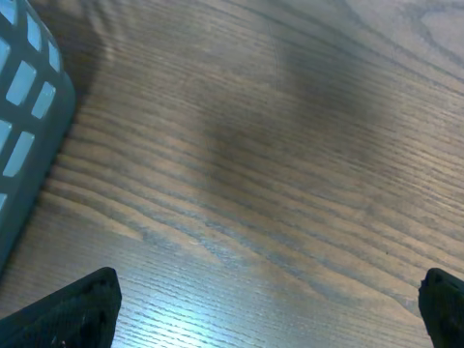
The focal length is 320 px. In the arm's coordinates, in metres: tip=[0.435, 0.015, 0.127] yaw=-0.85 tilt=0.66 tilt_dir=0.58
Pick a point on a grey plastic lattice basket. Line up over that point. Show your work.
Grey plastic lattice basket: pixel (16, 96)
Spot straight below the gripper: (245, 257)
Gap right in the image ~ -0.123 m
Gap up in the image ~ 0.084 m
Image right, in the arm's axes = (cos(yaw), sin(yaw)) = (cos(-0.85), sin(-0.85)) = (0.660, -0.751)
Image up, in the arm's axes = (-sin(yaw), cos(yaw)) = (0.751, 0.660)
Move = gap right * image right + gap up * image up = -0.123 * (0.660, -0.751) + 0.084 * (0.751, 0.660) = (-0.018, 0.148) m
Goal = tip + move = (0.435, 0.015) + (-0.018, 0.148) = (0.417, 0.163) m
Length of the move = sqrt((-0.018)**2 + 0.148**2) = 0.149 m
Already lined up (within 0.02 m)? 0.149 >= 0.02, so no
